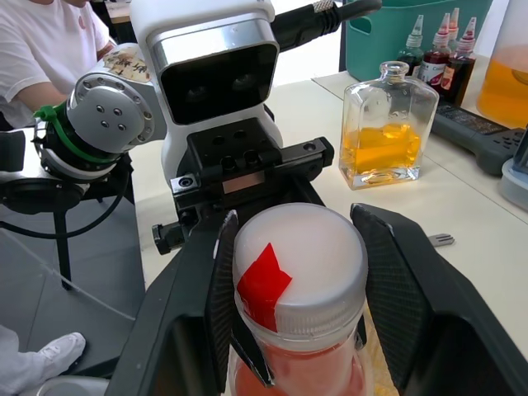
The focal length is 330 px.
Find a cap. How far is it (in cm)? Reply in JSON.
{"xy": [299, 264], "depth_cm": 8.1}
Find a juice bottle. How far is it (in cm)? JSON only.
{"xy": [437, 57], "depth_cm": 51.9}
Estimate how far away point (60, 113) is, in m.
0.23
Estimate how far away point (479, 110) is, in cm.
53.2
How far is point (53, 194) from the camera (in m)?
0.27
